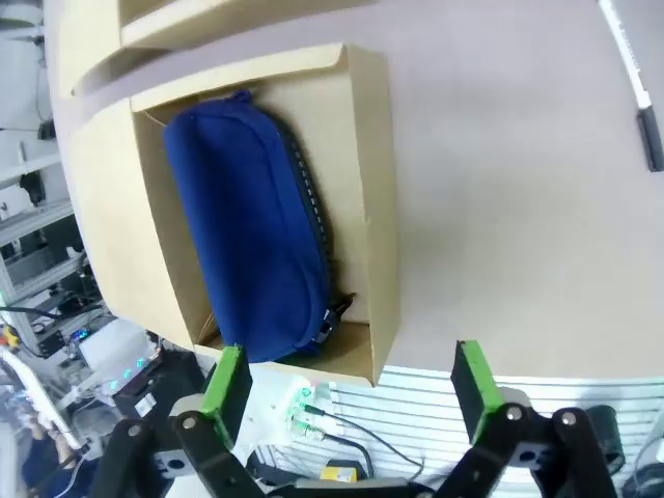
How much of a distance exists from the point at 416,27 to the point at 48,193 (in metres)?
2.414

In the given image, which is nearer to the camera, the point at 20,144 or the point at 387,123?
the point at 387,123

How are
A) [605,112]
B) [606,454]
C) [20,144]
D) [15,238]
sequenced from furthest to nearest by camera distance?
[20,144] > [15,238] > [606,454] > [605,112]

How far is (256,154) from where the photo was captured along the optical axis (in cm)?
27.5

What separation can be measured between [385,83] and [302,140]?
0.285 feet

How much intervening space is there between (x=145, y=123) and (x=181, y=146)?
0.188 feet

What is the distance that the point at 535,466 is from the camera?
3.40 inches

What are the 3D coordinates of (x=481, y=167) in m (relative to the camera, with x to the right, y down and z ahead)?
(0.113, -0.068, 0.263)

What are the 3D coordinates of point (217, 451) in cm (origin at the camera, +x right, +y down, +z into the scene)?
(-3.1, 5.2, 8.7)

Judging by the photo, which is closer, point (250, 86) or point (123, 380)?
point (250, 86)

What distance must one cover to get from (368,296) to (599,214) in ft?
0.634

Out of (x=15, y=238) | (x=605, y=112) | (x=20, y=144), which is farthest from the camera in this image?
(x=20, y=144)

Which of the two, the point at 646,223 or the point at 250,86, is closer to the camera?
the point at 646,223

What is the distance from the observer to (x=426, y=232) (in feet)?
0.989

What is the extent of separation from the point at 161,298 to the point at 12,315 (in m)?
1.648

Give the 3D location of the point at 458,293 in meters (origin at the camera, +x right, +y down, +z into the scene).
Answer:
(0.109, 0.032, 0.312)

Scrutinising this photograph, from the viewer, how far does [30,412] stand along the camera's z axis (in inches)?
59.69

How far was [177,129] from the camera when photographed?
0.823ft

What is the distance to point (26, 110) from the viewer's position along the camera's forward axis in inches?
66.32

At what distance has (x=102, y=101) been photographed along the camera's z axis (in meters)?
0.375

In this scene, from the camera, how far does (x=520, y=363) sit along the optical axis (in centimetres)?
31.6

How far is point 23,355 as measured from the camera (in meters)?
1.381

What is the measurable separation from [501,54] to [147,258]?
34.5 centimetres
